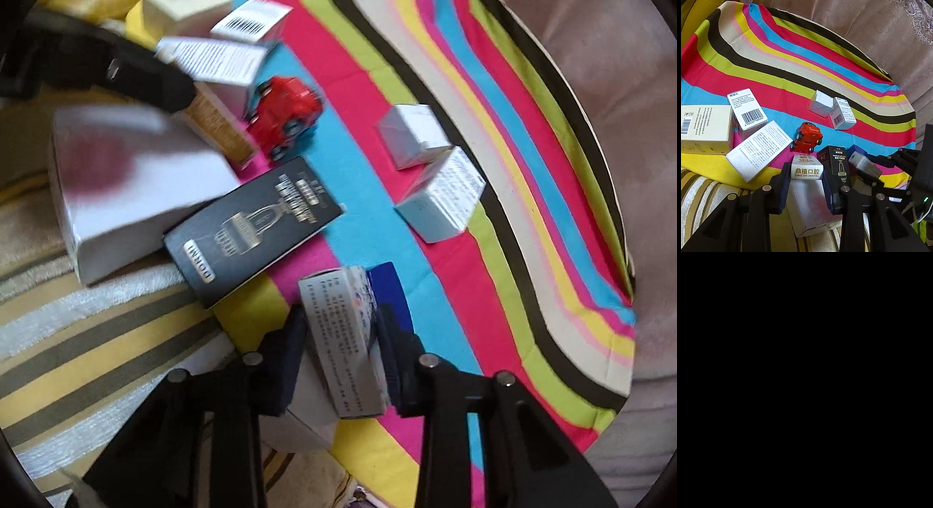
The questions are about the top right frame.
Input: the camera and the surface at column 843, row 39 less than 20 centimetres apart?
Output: No.
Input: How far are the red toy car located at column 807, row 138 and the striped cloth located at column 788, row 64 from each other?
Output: 27.3 centimetres.
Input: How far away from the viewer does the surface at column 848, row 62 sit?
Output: 52.0 centimetres.
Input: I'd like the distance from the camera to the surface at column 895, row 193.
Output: 11.2 centimetres.
